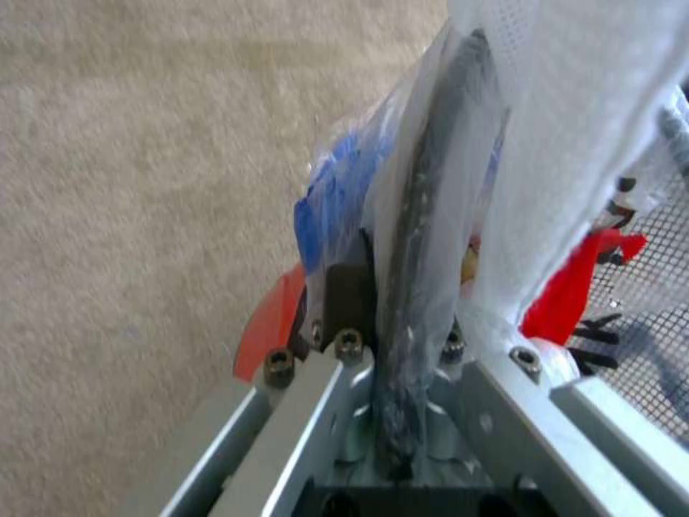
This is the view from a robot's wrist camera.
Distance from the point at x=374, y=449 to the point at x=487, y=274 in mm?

50 millimeters.

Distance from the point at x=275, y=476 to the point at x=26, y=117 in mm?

454 millimeters.

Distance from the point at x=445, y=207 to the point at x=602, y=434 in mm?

48 millimeters.

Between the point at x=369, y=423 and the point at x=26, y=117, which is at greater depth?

The point at x=26, y=117.

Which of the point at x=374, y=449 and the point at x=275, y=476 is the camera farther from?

The point at x=374, y=449.

